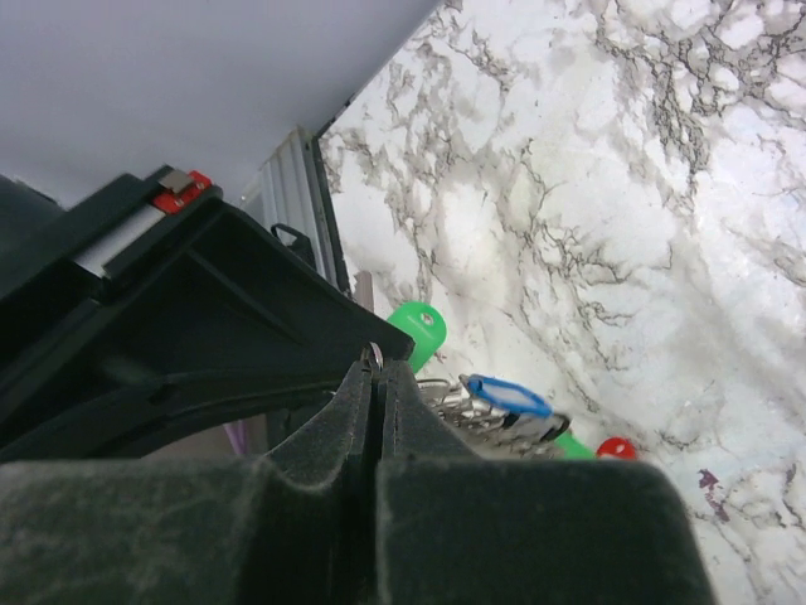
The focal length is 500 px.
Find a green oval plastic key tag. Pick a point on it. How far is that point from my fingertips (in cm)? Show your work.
Where the fingertips would meet: pixel (387, 371), depth ≈ 14.9 cm
Green oval plastic key tag: pixel (416, 318), depth ≈ 19.2 cm
Ahead = object depth − fingertip depth = 19.2 − 14.9 = 4.3 cm
Right of the fingertips ≈ 0.9 cm
Down from the fingertips ≈ -1.5 cm
Straight-line distance = √(ahead² + right² + down²) = √(4.3² + 0.9² + (-1.5)²) = 4.6 cm
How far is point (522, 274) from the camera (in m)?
0.36
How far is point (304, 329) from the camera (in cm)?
16.3
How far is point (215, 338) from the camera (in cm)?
14.9
